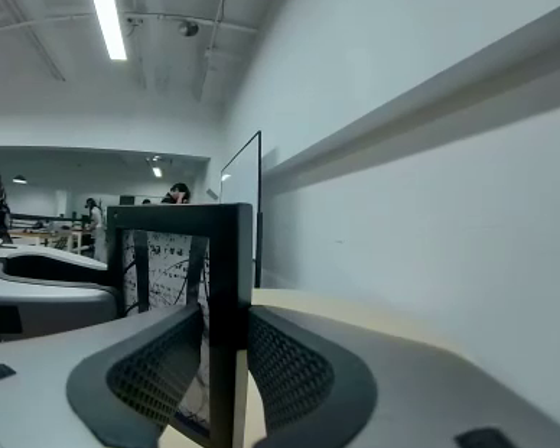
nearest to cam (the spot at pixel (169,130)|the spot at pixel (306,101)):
The spot at pixel (306,101)
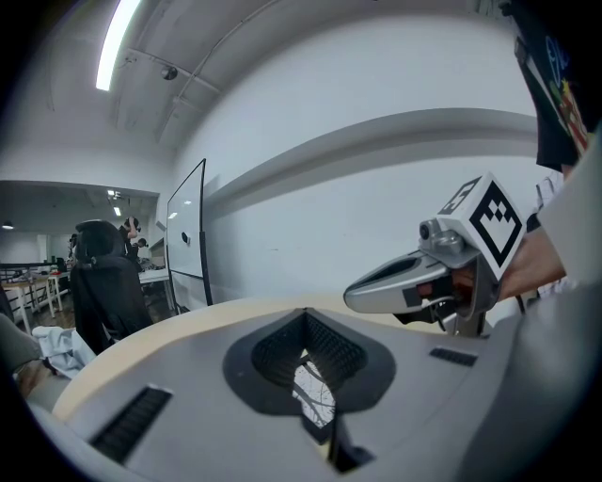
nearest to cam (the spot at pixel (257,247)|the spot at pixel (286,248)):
The spot at pixel (286,248)
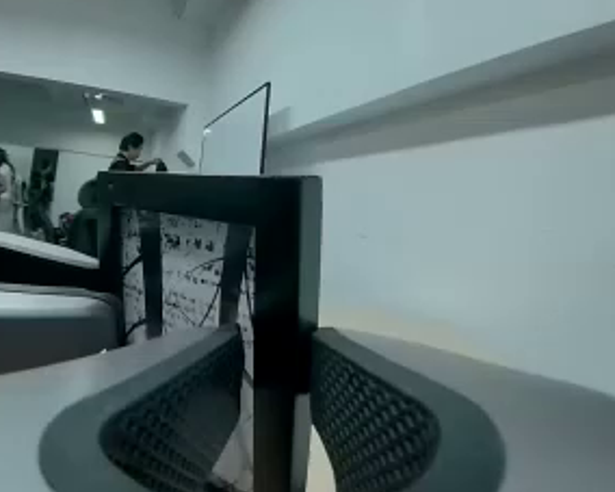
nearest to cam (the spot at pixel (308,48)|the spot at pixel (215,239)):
The spot at pixel (215,239)
